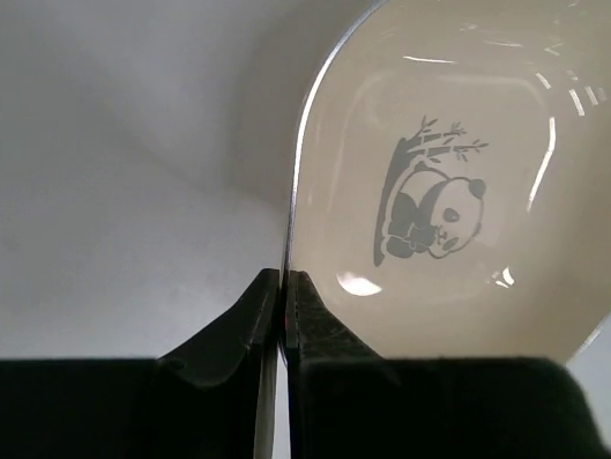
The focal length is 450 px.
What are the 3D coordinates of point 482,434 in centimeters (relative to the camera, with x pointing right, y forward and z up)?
(1.2, 3.0, -1.4)

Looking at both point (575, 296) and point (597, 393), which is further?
point (597, 393)

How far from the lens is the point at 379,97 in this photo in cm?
15.9

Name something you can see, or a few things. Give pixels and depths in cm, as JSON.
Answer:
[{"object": "panda drawing", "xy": [471, 177], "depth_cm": 17.8}]

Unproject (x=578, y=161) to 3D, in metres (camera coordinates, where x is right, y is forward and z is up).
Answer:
(0.110, 0.182, 0.028)

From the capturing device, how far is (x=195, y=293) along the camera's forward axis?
0.591ft

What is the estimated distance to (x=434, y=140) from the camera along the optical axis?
0.167 m

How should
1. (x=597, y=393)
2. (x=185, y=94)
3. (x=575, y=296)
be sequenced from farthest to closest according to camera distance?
(x=597, y=393) > (x=575, y=296) > (x=185, y=94)

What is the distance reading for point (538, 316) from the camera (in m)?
0.200

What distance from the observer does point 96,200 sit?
15.9 cm

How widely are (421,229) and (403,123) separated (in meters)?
0.044

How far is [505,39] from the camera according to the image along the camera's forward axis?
159 millimetres

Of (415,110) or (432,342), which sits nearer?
(415,110)

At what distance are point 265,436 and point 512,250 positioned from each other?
14.4 cm

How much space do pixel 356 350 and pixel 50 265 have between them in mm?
133

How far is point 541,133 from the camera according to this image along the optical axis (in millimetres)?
176

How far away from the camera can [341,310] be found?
0.605ft

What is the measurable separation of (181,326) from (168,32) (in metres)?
0.111
